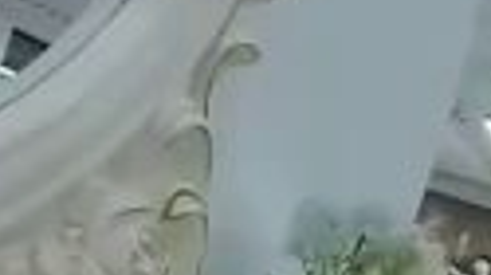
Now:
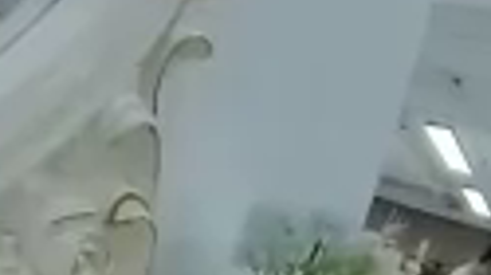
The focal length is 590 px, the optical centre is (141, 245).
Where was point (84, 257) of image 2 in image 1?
[142, 247]
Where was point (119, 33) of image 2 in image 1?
[173, 41]
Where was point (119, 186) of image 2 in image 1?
[174, 183]
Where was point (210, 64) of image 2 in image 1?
[257, 69]
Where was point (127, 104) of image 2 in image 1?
[180, 107]
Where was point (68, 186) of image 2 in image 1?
[127, 183]
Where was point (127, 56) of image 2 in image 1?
[180, 62]
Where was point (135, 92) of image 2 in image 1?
[187, 95]
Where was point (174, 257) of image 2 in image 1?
[226, 249]
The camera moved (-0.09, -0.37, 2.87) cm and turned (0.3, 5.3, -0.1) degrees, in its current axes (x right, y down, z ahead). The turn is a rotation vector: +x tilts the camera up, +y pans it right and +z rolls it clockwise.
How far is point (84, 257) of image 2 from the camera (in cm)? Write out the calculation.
In image 1: (142, 247)
Lens distortion: small
Without the rotation = (142, 247) rotated by (-0.3, -5.3, 0.1) degrees = (87, 250)
Shift in y = 250 − 257 = -7 px, too small to triangulate
Estimated depth ≈ 34.4 cm
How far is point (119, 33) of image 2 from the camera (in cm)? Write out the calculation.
In image 1: (173, 41)
Lens distortion: too large to triangulate
Estimated depth ≈ 32.0 cm
